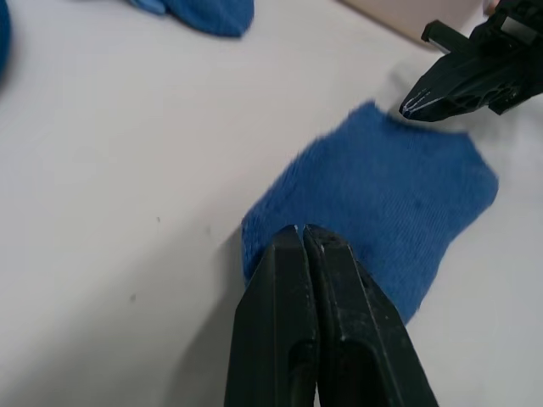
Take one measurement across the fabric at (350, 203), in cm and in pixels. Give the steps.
Actual size ≈ 7.0 cm
Edge pixels: (292, 162), (438, 265)
Size in the image = √((438 − 292)² + (265 − 162)²) = 179 px
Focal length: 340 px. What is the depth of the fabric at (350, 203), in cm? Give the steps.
Distance = focal length × actual size ÷ size in the image = 340 × 7.0 ÷ 179 = 13.3 cm
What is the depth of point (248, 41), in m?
0.230
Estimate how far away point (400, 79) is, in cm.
26.0
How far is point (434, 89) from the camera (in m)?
0.175
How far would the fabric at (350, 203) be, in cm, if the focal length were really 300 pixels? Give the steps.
Distance = focal length × actual size ÷ size in the image = 300 × 7.0 ÷ 179 = 11.7 cm
